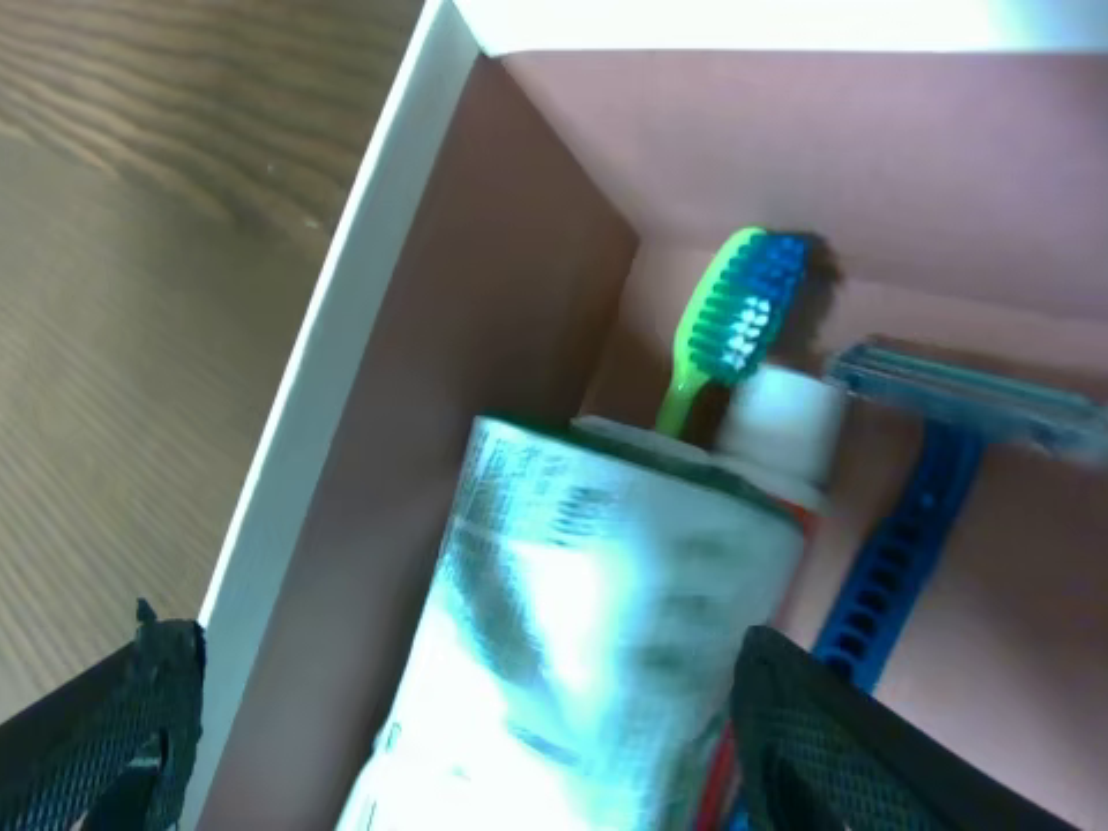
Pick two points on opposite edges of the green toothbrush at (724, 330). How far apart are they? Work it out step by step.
Actual span ≈ 1.6 cm
Opposite edges: (687, 311), (765, 351)
Span in the image = sqrt((765 - 687)^2 + (351 - 311)^2) = 88 px
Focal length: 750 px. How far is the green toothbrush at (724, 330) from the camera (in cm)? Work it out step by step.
Distance from the camera = focal length * actual span / span in the image = 750 * 1.6 / 88 = 13.6 cm
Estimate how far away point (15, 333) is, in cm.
31.3
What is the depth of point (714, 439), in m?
0.146
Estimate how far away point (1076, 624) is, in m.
0.122
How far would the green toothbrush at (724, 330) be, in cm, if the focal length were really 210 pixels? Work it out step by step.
Distance from the camera = focal length * actual span / span in the image = 210 * 1.6 / 88 = 3.8 cm
